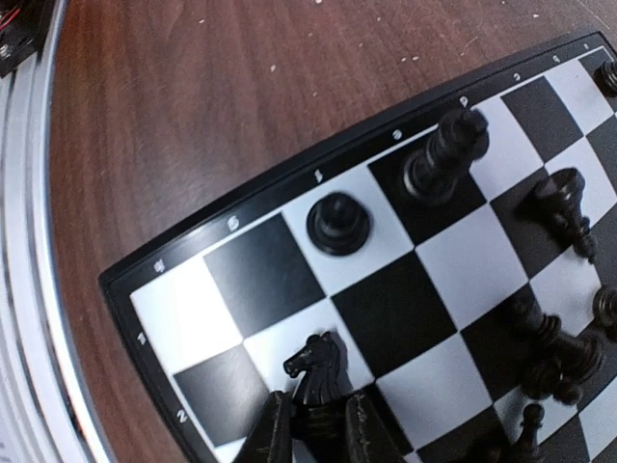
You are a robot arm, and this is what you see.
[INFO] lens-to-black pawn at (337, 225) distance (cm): 9.8
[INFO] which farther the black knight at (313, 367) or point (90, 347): point (90, 347)
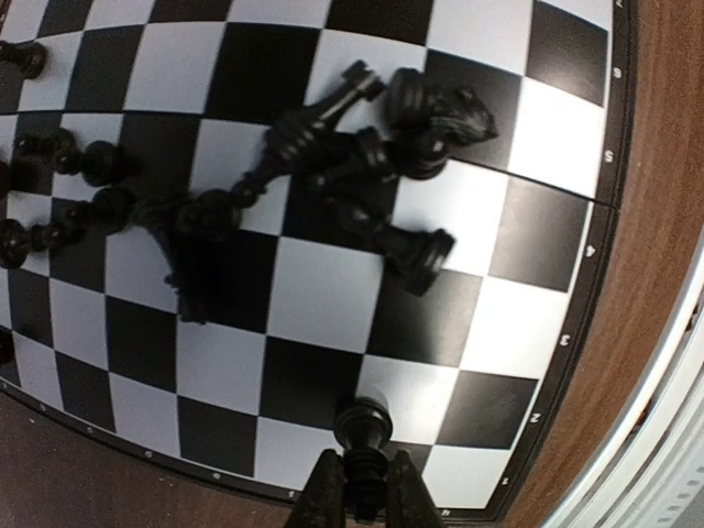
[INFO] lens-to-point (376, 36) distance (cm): 9.5
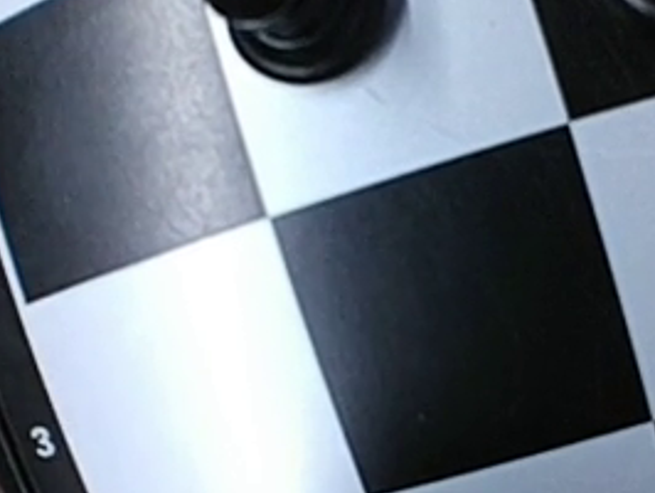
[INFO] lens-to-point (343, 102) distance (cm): 8.2
